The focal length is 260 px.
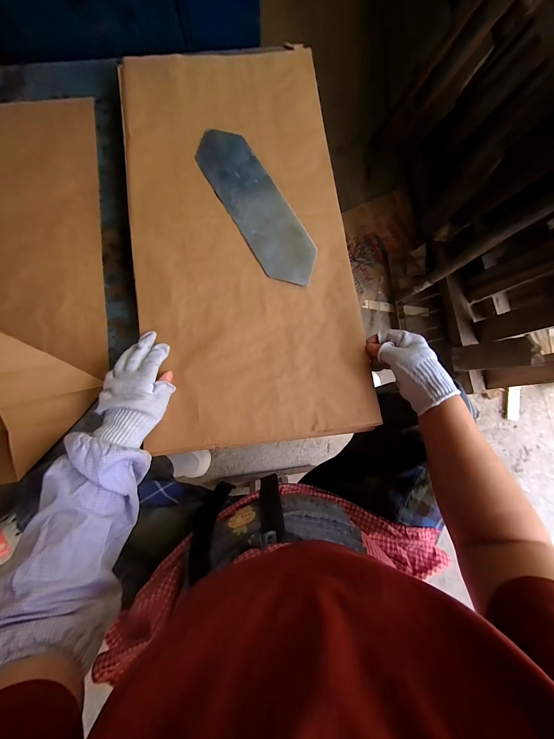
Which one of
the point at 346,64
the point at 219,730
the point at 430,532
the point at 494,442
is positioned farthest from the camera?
the point at 346,64

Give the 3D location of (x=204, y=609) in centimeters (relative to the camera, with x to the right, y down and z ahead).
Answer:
(-6.1, 20.2, 22.0)

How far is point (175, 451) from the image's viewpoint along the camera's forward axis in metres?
0.396

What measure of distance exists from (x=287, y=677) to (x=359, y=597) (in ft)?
0.249

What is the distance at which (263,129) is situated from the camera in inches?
19.21

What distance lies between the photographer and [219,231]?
447 millimetres

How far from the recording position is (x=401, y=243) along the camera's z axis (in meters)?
1.005

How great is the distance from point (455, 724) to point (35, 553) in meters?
0.359

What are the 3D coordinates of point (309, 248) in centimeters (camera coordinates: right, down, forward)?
(5.6, -20.5, 44.3)

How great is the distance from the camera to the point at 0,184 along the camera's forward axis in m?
0.472

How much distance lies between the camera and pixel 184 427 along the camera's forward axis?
15.51 inches

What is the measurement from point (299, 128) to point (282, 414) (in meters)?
0.530

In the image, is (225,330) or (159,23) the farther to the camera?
(159,23)

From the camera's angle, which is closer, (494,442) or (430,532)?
(430,532)

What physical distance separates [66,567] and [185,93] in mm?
746

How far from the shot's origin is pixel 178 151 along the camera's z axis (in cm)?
46.6

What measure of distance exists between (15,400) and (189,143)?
0.511 metres

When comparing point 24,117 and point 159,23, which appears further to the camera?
point 159,23

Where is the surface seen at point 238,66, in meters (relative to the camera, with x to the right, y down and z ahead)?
(-0.075, -0.586, 0.505)

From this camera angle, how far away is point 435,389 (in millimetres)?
345

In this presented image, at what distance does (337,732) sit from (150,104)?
2.610 ft

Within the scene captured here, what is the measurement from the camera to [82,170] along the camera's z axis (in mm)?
490

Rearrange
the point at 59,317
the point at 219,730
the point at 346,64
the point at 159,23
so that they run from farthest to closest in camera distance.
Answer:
the point at 346,64 → the point at 159,23 → the point at 59,317 → the point at 219,730
